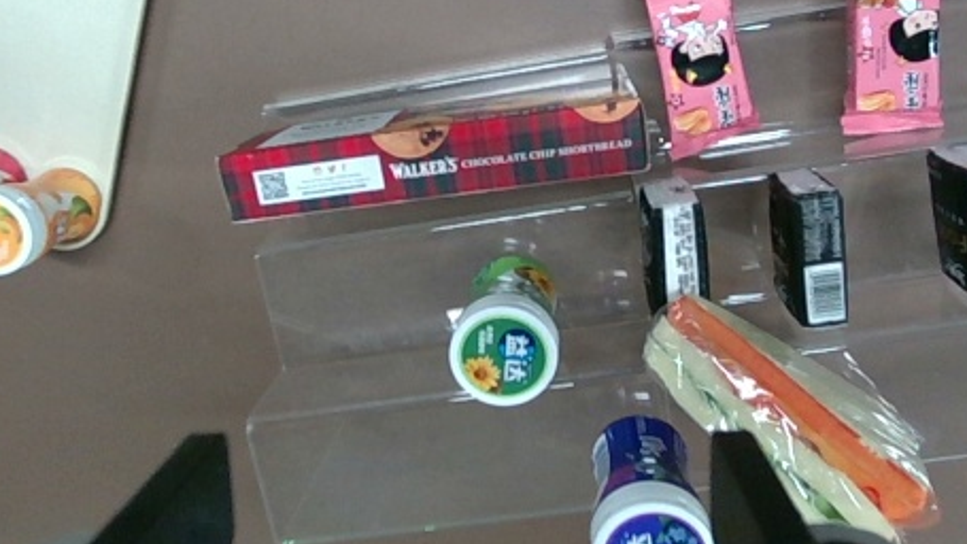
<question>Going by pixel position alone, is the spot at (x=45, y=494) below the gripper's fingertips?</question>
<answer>Yes.</answer>
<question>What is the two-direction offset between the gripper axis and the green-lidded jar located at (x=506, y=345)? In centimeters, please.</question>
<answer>Go 0.3 cm to the left and 7.2 cm down.</answer>
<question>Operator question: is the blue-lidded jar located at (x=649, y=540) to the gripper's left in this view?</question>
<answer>No.</answer>
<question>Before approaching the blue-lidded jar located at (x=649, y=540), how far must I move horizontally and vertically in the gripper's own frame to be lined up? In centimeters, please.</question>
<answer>The sideways and vertical offset from the gripper's axis to the blue-lidded jar located at (x=649, y=540) is 6.1 cm to the right and 13.8 cm down.</answer>
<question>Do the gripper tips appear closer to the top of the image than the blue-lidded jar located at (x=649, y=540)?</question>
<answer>Yes.</answer>
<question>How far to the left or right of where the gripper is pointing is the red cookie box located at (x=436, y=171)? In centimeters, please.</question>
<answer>Maybe 4.3 cm to the left.</answer>
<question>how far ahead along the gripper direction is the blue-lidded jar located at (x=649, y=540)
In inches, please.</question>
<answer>Approx. 7.2 in.</answer>
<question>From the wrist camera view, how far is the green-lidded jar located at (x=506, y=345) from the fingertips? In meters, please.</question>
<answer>Looks like 0.255 m.</answer>
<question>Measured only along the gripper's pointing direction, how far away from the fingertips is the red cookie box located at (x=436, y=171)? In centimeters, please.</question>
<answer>Looks like 30.1 cm.</answer>
